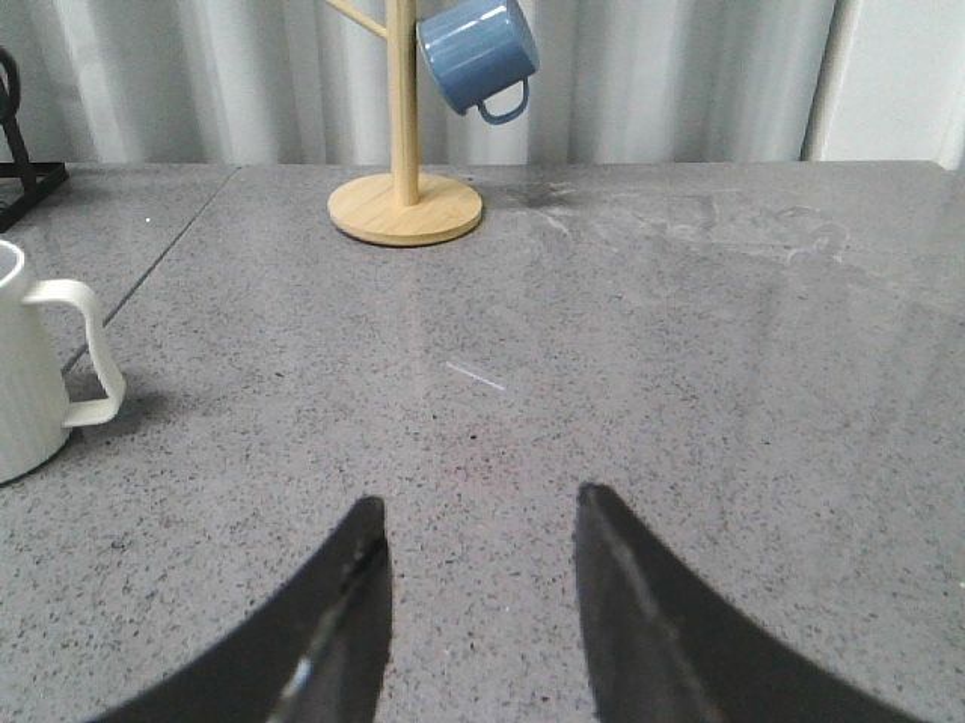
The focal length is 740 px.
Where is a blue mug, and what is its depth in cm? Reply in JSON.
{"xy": [477, 45], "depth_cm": 51.9}
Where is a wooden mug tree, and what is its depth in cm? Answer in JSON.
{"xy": [403, 207], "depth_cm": 60.0}
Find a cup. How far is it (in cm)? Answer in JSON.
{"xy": [38, 414], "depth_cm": 35.1}
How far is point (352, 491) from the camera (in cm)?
34.6
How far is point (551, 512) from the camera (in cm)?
33.5
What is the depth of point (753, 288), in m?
0.513
